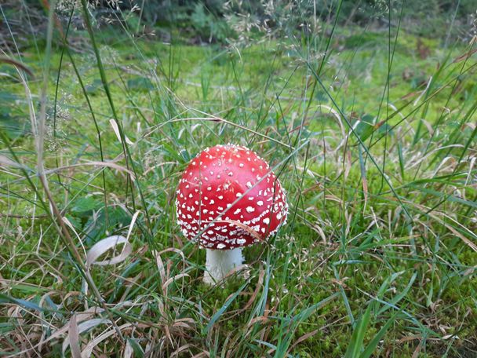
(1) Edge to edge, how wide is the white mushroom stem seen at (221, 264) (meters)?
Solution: About 0.027 meters
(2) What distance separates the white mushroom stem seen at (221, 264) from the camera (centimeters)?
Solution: About 45.8 centimeters
